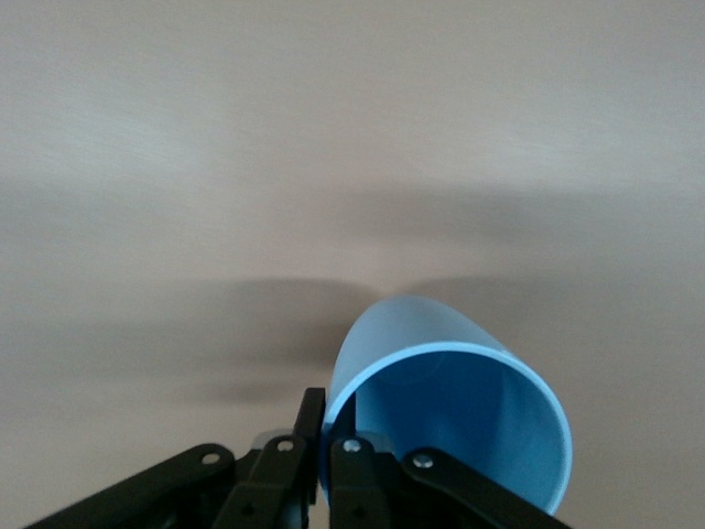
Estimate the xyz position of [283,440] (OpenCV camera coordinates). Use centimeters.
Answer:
(-2.1, 4.9, 12.1)

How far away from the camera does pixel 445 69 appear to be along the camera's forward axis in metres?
0.236

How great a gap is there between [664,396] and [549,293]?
121 mm

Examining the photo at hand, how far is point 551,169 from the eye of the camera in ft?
0.831

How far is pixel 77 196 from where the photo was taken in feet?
0.762

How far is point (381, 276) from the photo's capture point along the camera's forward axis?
258 millimetres

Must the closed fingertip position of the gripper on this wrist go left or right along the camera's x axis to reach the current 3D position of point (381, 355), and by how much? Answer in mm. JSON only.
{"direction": "right", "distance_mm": 18}

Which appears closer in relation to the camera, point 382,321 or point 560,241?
point 382,321

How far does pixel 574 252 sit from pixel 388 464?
0.207 m

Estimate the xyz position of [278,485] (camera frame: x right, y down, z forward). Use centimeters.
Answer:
(-1.7, 4.8, 9.5)

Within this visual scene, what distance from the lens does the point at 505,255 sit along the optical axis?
262 mm

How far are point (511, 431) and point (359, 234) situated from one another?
13.6 cm

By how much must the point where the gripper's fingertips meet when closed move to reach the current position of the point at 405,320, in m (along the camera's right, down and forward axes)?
(0.030, -0.042, 0.005)

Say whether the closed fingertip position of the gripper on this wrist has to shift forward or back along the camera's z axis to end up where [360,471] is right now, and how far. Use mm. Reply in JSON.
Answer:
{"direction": "back", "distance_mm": 60}

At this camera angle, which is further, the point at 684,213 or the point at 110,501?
the point at 684,213

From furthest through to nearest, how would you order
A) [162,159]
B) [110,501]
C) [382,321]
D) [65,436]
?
[65,436]
[162,159]
[382,321]
[110,501]

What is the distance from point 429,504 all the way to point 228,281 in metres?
0.180

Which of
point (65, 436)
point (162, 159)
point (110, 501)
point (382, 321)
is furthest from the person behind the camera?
point (65, 436)

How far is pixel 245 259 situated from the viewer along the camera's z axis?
24.8 cm

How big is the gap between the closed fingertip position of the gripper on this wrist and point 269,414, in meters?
0.120

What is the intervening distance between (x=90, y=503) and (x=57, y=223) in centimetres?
19.3

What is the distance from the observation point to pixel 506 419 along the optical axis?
6.48 inches

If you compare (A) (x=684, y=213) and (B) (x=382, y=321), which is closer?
(B) (x=382, y=321)

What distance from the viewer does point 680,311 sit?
28.2cm

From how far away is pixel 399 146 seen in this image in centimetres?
24.2

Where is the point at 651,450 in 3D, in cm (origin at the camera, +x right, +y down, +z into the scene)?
(21.3, 13.0, 30.5)
